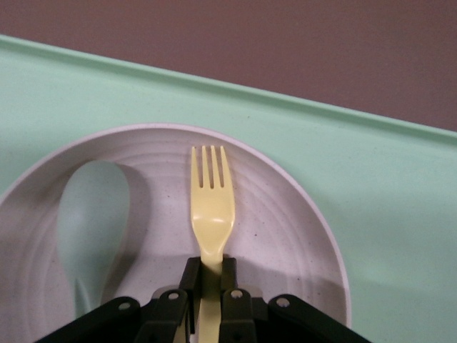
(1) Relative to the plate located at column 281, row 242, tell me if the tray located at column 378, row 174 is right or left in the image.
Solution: Right
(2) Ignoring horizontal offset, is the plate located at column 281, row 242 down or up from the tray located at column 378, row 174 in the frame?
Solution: Down
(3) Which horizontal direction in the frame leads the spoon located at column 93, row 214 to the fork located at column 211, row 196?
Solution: Right
